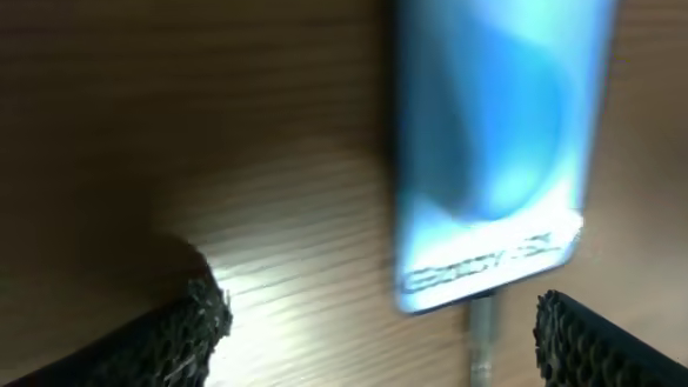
1. Hey, is the phone at pixel (500, 128) within 30 millimeters of your fingertips right now? Yes or no?
no
